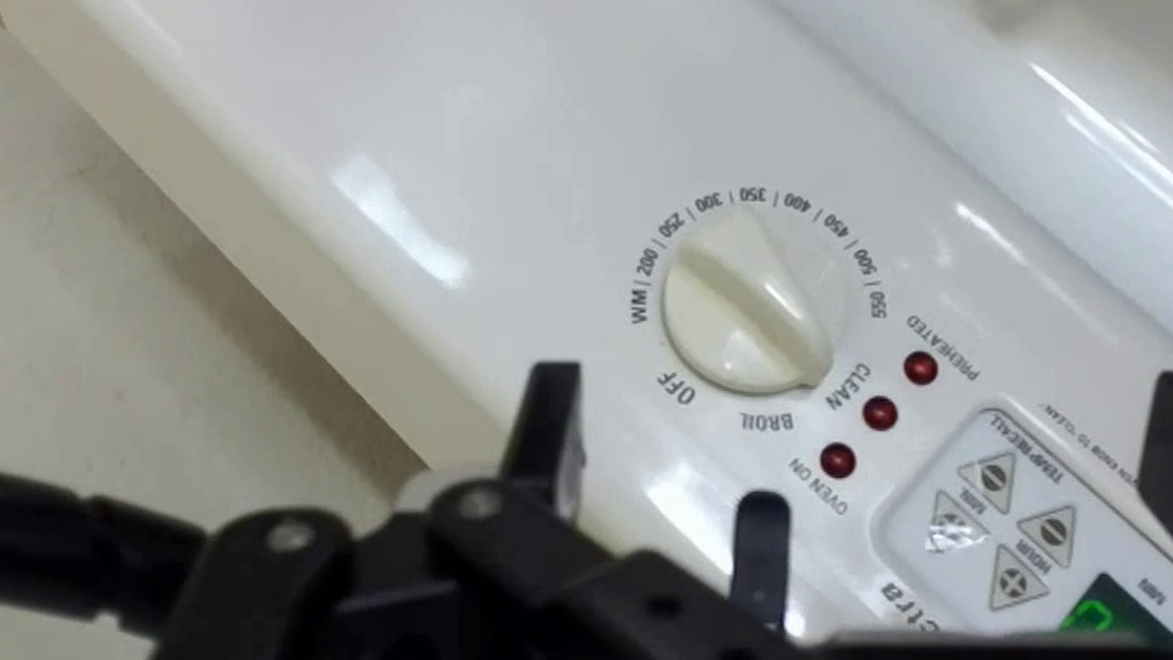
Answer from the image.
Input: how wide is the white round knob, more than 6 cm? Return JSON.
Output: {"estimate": false}
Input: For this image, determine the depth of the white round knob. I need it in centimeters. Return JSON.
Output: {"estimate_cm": 28.2}
